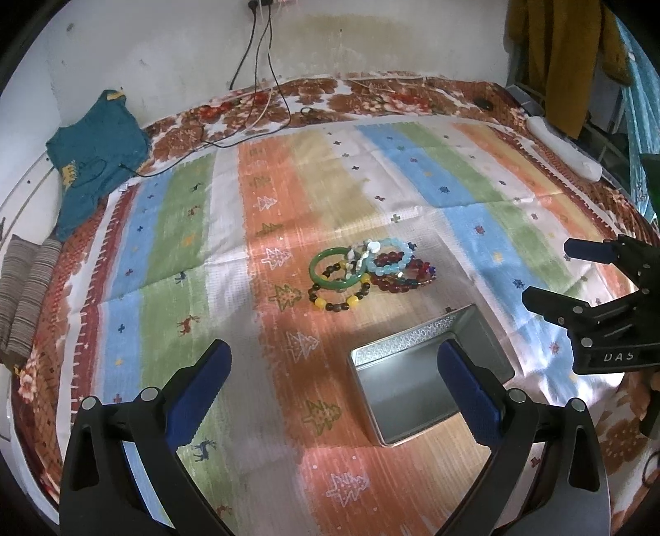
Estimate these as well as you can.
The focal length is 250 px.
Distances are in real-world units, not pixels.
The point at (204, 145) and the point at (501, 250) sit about 30 inches from each other.
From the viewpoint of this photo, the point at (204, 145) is 23 inches away.
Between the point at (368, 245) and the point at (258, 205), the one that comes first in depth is the point at (368, 245).
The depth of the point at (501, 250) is 14 inches.
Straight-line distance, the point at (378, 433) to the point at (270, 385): 5 inches.
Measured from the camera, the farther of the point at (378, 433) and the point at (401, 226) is the point at (401, 226).
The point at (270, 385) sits 9 inches from the camera.
